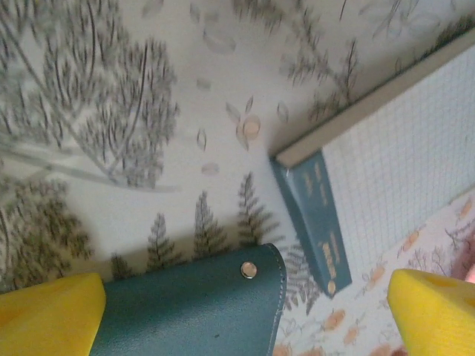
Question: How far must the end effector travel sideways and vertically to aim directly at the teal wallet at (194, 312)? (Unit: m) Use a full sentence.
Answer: Relative to where the gripper currently aims, the teal wallet at (194, 312) lies 0.019 metres left and 0.019 metres down.

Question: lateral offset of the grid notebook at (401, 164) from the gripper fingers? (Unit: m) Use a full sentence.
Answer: To line the gripper up with the grid notebook at (401, 164), it needs to move 0.075 metres right.

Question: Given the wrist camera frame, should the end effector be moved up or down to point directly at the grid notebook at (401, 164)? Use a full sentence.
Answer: Pointing the TCP at the grid notebook at (401, 164) means moving it in the image up.

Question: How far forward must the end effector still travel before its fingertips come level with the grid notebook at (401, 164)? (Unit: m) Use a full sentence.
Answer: Along the gripper's pointing direction, the grid notebook at (401, 164) lies ahead of the fingertips by 0.058 metres.

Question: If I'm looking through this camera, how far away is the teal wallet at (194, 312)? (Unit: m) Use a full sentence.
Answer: From the viewpoint of this photo, the teal wallet at (194, 312) is 0.105 metres away.

